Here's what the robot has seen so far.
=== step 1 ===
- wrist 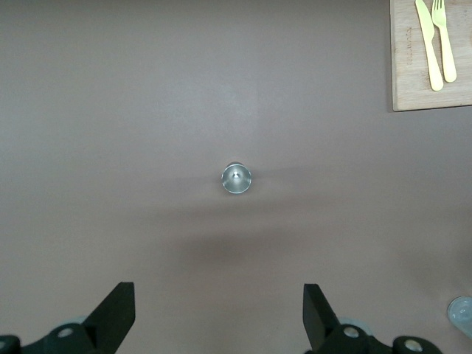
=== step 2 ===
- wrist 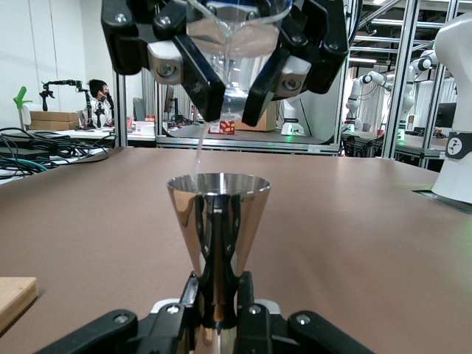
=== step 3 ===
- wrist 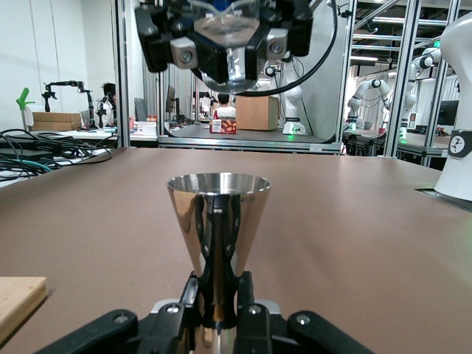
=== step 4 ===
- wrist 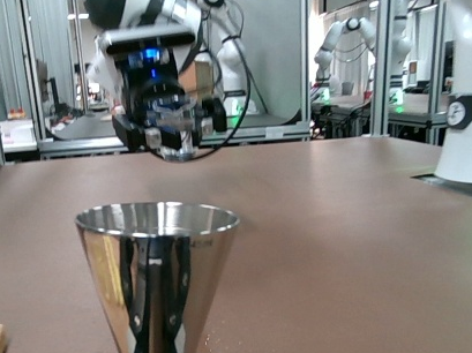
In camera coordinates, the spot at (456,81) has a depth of 777mm.
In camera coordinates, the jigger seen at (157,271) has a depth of 108mm.
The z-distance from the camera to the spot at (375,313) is 377mm.
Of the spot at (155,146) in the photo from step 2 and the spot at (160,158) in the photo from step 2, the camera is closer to the spot at (160,158) in the photo from step 2.
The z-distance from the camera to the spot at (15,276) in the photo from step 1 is 585mm.
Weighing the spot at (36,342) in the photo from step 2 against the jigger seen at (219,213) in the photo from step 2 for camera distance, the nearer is the jigger seen at (219,213) in the photo from step 2.
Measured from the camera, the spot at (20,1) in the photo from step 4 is 1736mm away.
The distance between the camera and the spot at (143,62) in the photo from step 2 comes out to 181mm.
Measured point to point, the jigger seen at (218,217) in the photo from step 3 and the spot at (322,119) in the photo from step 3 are 2292mm apart.
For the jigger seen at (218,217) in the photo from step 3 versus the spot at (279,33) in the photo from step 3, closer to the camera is the jigger seen at (218,217) in the photo from step 3.
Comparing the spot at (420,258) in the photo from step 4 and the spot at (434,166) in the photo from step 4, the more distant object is the spot at (434,166) in the photo from step 4.
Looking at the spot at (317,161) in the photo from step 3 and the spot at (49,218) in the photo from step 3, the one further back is the spot at (317,161) in the photo from step 3.
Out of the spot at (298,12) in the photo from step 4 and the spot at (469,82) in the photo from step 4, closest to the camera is the spot at (469,82) in the photo from step 4.
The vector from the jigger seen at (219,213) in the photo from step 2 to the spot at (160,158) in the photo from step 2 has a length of 933mm.
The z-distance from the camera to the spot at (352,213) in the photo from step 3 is 510mm.
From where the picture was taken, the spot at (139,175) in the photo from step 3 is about 730mm away.
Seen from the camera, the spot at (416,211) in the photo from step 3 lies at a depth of 540mm.
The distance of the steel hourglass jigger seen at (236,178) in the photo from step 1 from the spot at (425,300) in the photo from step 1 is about 501mm.
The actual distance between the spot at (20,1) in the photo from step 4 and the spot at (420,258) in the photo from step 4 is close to 1806mm.
